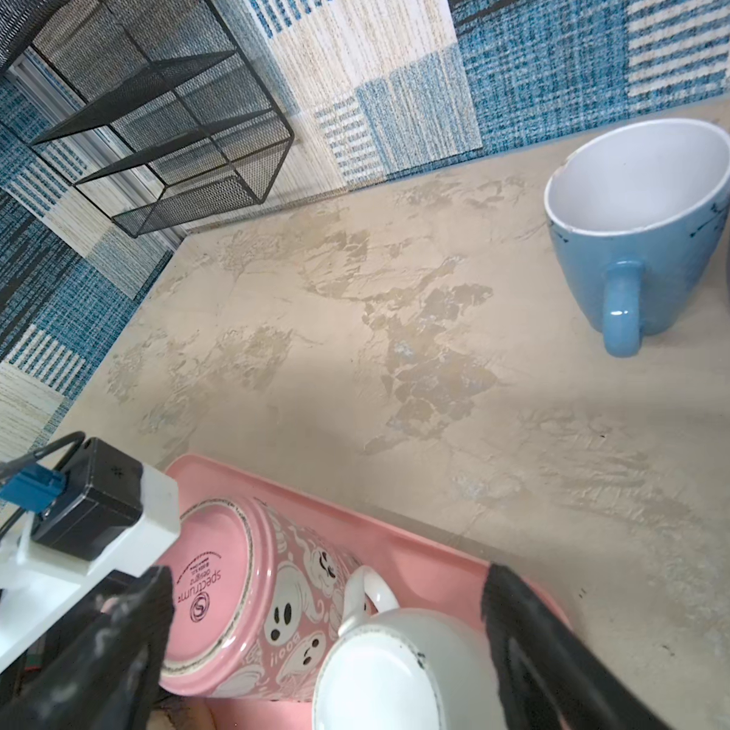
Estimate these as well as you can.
Operator: Which way does the blue mug at column 637, row 196 travel if it's shoved outward, away from the photo's middle, left or right?
[a] right
[b] left
Robot: [a]
Operator: To get the handle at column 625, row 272 out of the picture by the shortest sideways route, do I slide it right or left?
[a] left
[b] right
Robot: [b]
Operator: Suppose a fan blew on the handle from the side that faces away from the centre of the picture. Which way would it get pushed, left or right?
[a] right
[b] left
Robot: [b]
Operator: If the image is read out row by row starting from the top, is the white mug at column 406, row 673 reached before the handle?
[a] no
[b] yes
Robot: [a]
Operator: Which side of the pink mug at column 260, row 576 would I tap, left or right as seen in the image, to move it closer to the blue mug at column 637, row 196?
[a] left
[b] right
Robot: [a]
